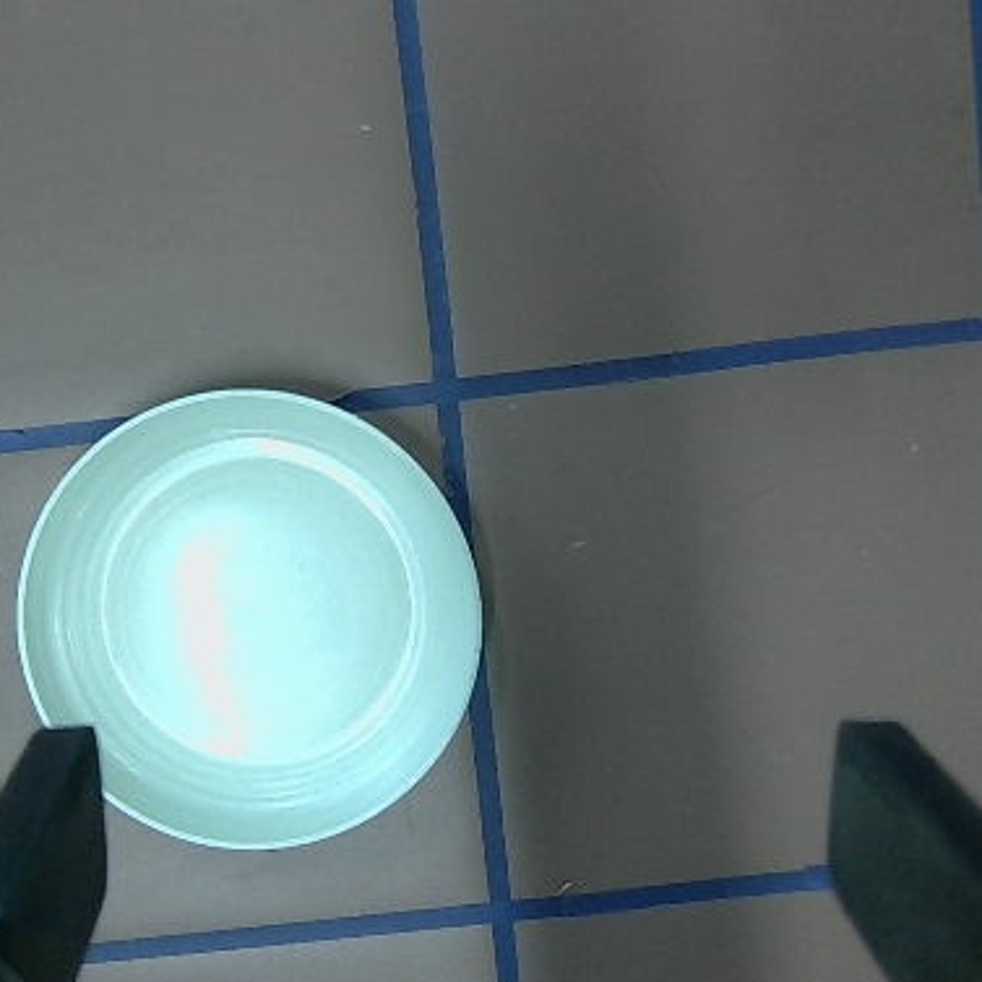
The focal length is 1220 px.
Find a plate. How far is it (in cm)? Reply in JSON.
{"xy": [248, 595], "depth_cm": 52.9}
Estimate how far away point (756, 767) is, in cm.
54.0
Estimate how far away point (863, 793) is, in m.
0.136
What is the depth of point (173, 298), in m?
0.524
